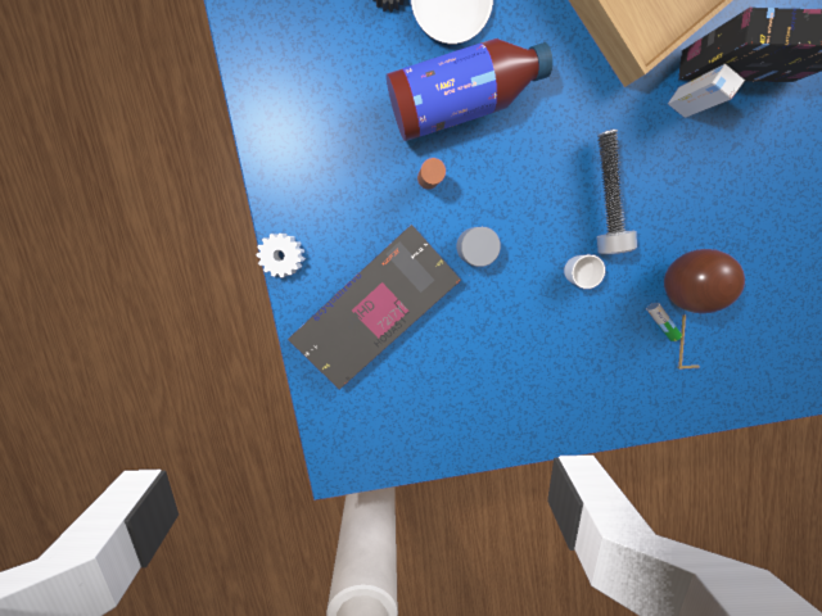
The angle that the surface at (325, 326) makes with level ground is 0°.
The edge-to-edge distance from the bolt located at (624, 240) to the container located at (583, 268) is 0.7 cm.
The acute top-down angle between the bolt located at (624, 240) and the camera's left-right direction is 79°.
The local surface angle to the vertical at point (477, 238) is 89°.
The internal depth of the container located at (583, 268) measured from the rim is 2.0 cm.
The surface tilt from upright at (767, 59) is 0°.
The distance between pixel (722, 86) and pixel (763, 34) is 4.3 cm.
